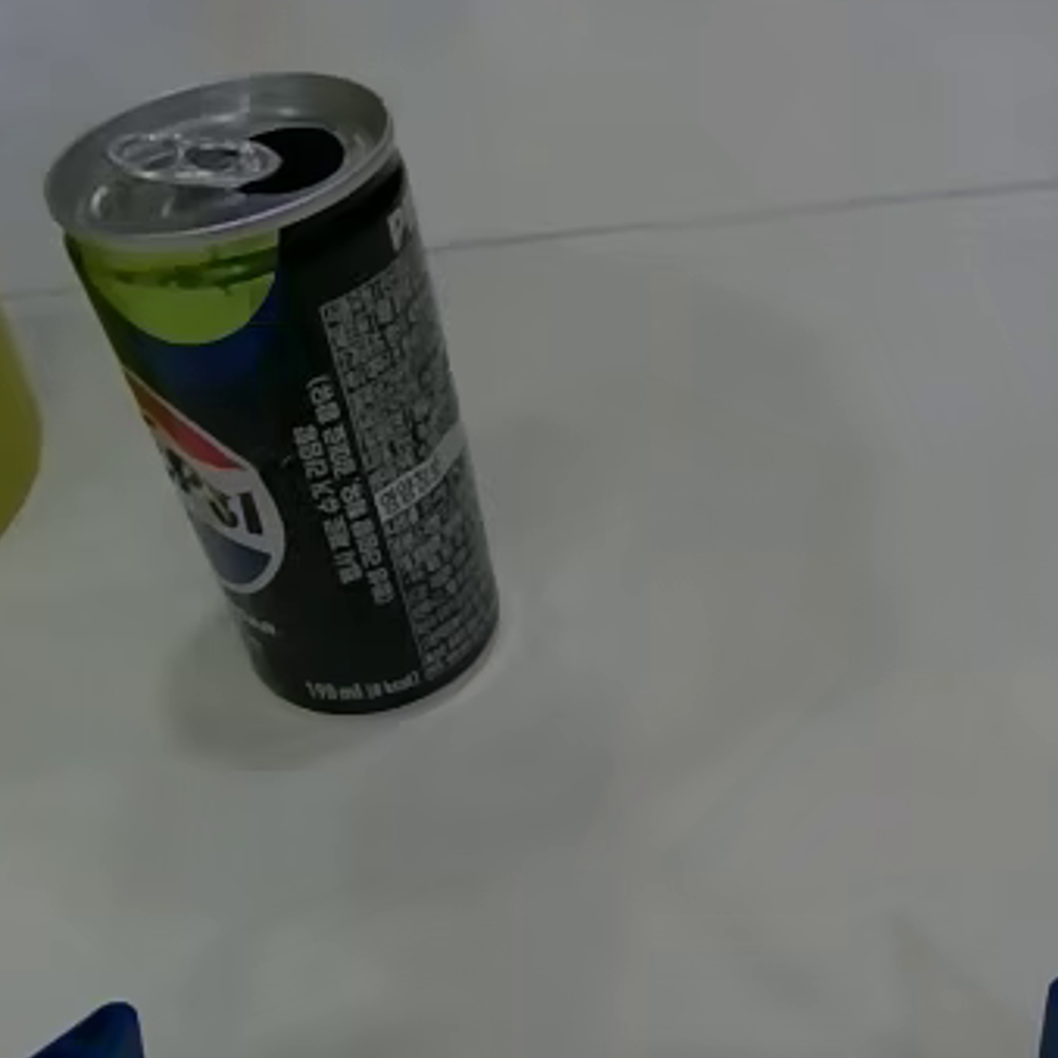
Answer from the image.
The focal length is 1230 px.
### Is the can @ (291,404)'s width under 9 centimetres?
Yep

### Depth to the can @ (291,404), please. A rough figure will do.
Approximately 19 centimetres

